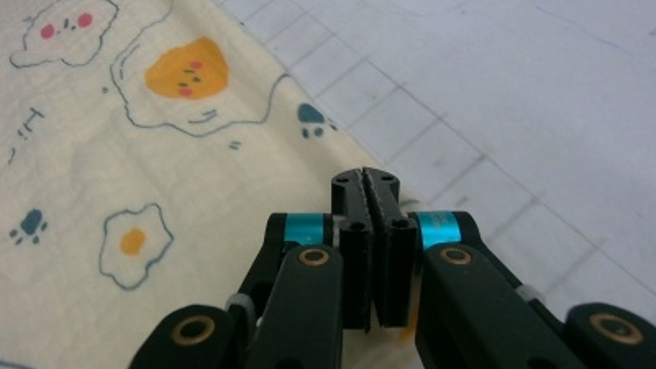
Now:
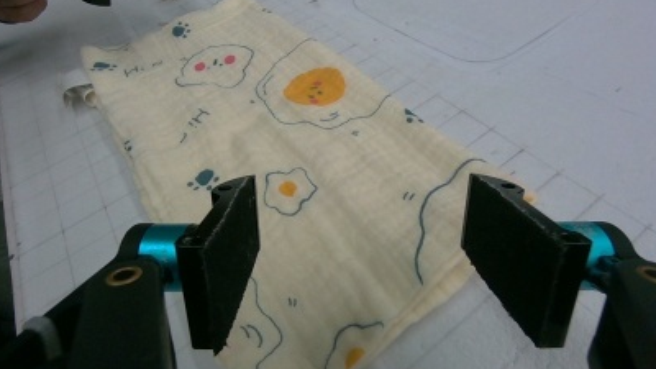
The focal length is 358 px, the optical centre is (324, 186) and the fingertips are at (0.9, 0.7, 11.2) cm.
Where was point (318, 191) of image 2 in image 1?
[174, 244]
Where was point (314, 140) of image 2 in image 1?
[176, 155]
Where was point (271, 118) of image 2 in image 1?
[124, 119]
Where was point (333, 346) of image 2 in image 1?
out of view
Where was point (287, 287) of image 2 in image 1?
out of view
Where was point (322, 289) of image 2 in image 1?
out of view
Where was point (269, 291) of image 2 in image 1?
out of view
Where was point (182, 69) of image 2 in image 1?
[25, 37]
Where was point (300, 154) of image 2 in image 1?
[156, 181]
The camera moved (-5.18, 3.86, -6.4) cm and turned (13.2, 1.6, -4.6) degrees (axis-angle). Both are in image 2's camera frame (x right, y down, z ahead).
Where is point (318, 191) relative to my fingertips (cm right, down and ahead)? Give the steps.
Same point in image 1: (174, 244)
Lens distortion: small
Corrected for the turn = (174, 244) rotated by (-13.2, -1.6, 4.6) degrees = (144, 321)
Shift in x = 144 - 318 = -174 px
Pixels from centre = 144 - 324 = -180 px
Depth = (focal length * move right - pixels from centre * move ahead) / shift = (358 * (-5.18) - (-180) * (-6.4)) / (-174) = (-1854.44 - 1152) / (-174) = -3006.44 / (-174) = 17.3 cm
Right of the camera = (x - centre x) * depth / focal length = (318 - 324) * 17.3 / 358 = -0.3 cm
Down from the camera = (y - centre y) * depth / focal length = (191 - 186) * 17.3 / 358 = 0.2 cm
From the fingertips = (right, down, depth) - fingertips = (-0.3, 0.2, 17.3) - (0.9, 0.7, 11.2) = (-1.2, -0.5, 6.1) cm
Would the fingertips close on that exact spot? no
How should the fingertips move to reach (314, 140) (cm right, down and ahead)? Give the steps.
Same point in image 1: (176, 155)
Lens distortion: small
Corrected for the turn = (176, 155) rotated by (-13.2, -1.6, 4.6) degrees = (163, 226)
Shift in x = 163 - 314 = -151 px
Pixels from centre = 163 - 324 = -161 px
Depth = (focal length * move right - pixels from centre * move ahead) / shift = (358 * (-5.18) - (-161) * (-6.4)) / (-151) = (-1854.44 - 1030.4) / (-151) = -2884.84 / (-151) = 19.1 cm
Right of the camera = (x - centre x) * depth / focal length = (314 - 324) * 19.1 / 358 = -0.5 cm
Down from the camera = (y - centre y) * depth / focal length = (140 - 186) * 19.1 / 358 = -2.5 cm
From the fingertips = (right, down, depth) - fingertips = (-0.5, -2.5, 19.1) - (0.9, 0.7, 11.2) = (-1.4, -3.2, 7.9) cm
Would the fingertips close on that exact spot? no
